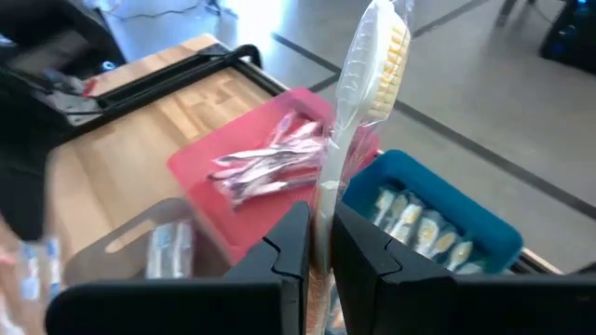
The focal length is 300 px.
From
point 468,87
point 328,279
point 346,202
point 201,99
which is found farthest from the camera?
point 468,87

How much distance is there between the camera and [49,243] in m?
0.41

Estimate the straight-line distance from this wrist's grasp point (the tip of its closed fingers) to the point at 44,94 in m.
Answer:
0.17

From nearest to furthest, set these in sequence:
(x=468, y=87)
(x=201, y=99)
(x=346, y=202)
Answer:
(x=346, y=202), (x=201, y=99), (x=468, y=87)

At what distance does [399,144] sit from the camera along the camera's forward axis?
1670mm

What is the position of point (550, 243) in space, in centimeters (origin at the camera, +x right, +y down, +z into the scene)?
(106.6, 33.2, 126.2)

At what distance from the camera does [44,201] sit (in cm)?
14.8

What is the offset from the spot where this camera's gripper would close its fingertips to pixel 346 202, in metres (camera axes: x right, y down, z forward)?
(0.056, 0.032, 0.302)

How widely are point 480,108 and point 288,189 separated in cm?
182.8

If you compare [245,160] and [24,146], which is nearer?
[24,146]

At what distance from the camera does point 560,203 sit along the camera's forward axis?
1382mm

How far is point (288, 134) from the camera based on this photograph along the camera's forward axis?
506 millimetres

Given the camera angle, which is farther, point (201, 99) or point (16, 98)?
point (201, 99)

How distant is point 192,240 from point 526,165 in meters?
1.75

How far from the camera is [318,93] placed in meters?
1.98

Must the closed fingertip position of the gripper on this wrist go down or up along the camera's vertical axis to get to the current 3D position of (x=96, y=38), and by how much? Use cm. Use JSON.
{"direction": "up", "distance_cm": 8.7}

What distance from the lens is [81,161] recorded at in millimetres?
514

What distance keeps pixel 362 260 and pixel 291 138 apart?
420 millimetres

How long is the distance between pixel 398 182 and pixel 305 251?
38.2cm

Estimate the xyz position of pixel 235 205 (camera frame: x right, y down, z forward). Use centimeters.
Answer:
(-8.7, 5.7, 42.4)

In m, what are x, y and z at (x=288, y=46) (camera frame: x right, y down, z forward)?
(-0.071, -0.940, 2.404)

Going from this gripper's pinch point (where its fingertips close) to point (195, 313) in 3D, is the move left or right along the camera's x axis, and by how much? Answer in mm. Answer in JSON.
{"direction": "left", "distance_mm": 23}

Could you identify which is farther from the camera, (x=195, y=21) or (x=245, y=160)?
(x=195, y=21)

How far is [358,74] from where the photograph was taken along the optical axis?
8.2 cm

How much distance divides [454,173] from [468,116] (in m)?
0.48

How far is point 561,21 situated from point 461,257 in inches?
96.39

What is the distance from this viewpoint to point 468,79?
2023 mm
